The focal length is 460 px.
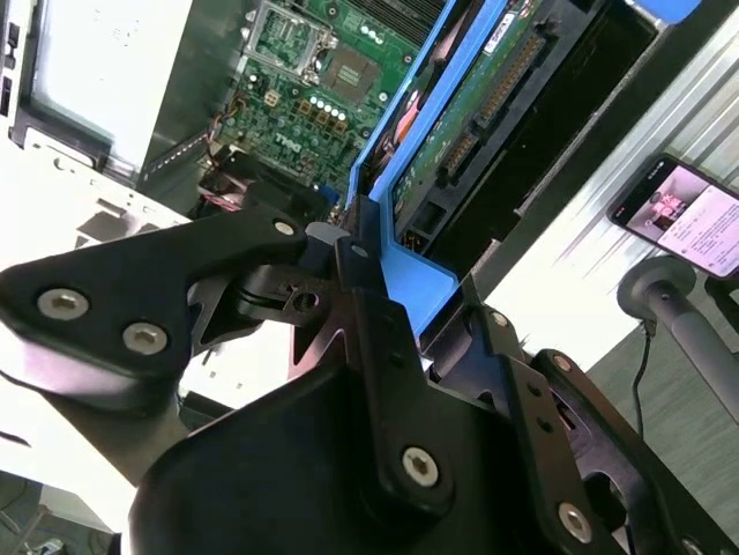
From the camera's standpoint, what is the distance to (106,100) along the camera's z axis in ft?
0.96

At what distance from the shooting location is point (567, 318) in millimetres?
544

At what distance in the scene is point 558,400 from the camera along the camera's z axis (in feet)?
0.36

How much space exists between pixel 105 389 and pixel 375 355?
4.1 centimetres

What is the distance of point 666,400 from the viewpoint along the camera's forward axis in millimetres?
1723

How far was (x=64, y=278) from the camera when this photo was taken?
0.224 feet

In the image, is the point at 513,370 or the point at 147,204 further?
the point at 147,204

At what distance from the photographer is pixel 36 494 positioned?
208.6 centimetres

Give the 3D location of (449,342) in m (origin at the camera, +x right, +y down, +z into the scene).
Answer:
(0.023, 0.019, 0.128)

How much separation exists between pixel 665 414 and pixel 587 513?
6.871 feet

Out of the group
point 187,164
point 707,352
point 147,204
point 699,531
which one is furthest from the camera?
point 707,352

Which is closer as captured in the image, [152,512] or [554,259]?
[152,512]

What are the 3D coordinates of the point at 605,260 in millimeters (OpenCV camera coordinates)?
(262, -16, 502)

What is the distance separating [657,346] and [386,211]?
1.79 meters

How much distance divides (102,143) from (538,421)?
0.33m

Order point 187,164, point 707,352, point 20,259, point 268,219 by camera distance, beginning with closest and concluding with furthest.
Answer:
point 268,219, point 187,164, point 707,352, point 20,259

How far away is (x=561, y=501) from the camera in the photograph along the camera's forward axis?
71mm

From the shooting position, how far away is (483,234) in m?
0.13

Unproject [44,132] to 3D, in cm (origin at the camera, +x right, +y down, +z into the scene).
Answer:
(-21.2, -9.3, 29.6)

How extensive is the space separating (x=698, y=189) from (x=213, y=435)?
0.52 m

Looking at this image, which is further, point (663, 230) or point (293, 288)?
point (663, 230)

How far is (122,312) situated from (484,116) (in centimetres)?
9.6

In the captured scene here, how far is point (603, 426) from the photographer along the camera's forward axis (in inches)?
3.94
